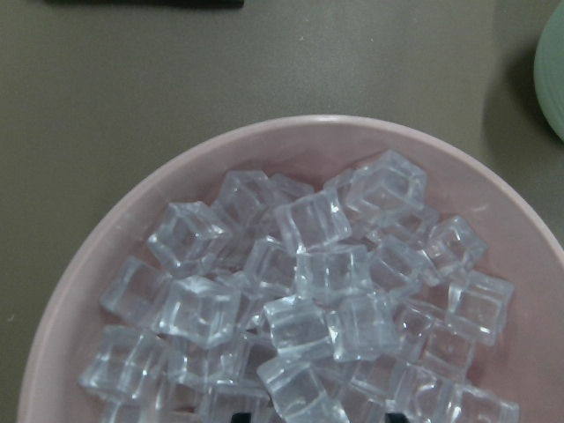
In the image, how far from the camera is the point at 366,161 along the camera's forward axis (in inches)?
6.28

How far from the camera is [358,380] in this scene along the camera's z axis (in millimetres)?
167

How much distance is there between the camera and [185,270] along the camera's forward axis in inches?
6.31

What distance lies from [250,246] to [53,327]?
74 millimetres

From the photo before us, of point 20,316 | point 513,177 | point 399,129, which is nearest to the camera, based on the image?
point 399,129

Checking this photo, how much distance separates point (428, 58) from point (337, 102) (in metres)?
0.072

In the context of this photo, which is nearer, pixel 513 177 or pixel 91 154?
pixel 91 154

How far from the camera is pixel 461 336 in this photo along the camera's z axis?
0.569ft

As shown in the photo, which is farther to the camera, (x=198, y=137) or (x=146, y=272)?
(x=198, y=137)

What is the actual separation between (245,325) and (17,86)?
0.614 feet

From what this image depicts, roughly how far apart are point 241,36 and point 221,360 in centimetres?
18.9

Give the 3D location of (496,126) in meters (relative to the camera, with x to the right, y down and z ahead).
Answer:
(0.142, -0.056, 0.270)

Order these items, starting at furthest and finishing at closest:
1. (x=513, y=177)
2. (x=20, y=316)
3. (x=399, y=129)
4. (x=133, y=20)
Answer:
(x=513, y=177) > (x=133, y=20) > (x=20, y=316) > (x=399, y=129)

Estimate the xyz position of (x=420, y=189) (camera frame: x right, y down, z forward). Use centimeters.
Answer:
(5.3, -0.8, 15.8)

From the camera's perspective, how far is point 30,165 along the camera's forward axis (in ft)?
0.728

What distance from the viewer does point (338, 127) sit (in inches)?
5.66

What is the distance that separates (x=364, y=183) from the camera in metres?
0.161

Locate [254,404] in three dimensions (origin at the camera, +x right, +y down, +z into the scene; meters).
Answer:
(-0.012, 0.078, 0.163)

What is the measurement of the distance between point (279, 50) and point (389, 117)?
0.264 feet

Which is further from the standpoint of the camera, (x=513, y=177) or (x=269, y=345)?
(x=513, y=177)

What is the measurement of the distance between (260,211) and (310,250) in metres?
0.026

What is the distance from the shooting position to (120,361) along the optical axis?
0.150 m

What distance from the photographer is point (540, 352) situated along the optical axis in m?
0.163
